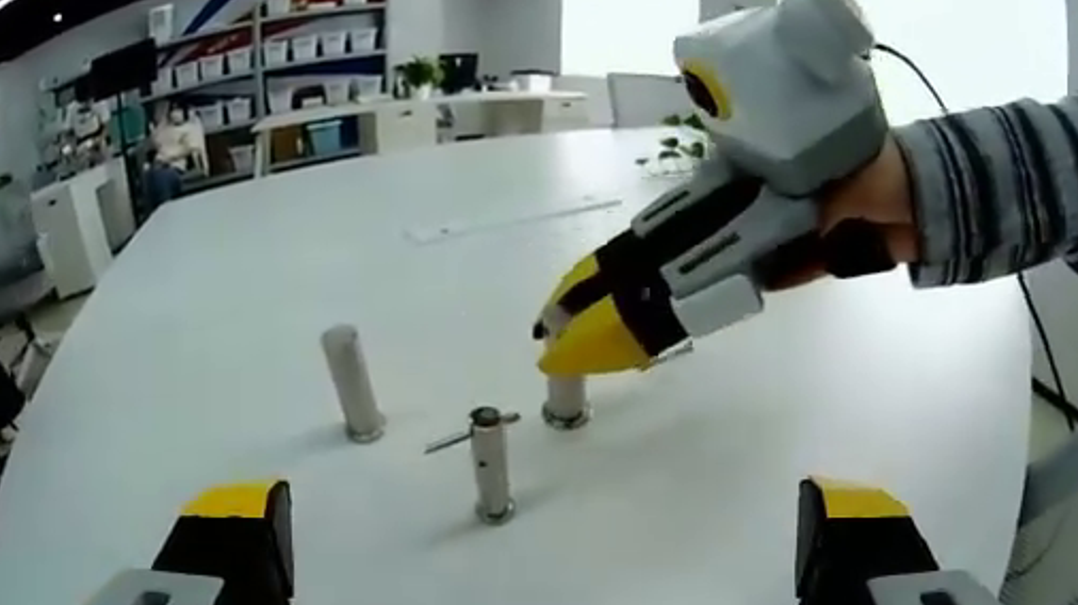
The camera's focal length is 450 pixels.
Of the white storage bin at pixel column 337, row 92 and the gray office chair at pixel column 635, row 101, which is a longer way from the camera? The white storage bin.
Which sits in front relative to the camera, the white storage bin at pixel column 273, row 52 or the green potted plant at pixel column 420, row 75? The green potted plant.
